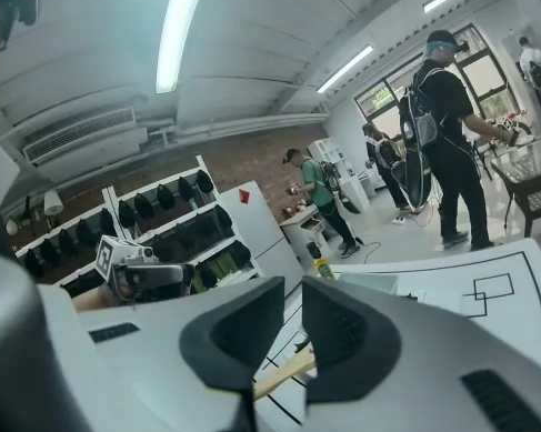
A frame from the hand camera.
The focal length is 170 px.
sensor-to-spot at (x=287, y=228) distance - 2.59 meters
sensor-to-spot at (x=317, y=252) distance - 0.56 meters
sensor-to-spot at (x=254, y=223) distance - 1.96 meters
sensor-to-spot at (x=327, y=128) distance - 3.90 meters
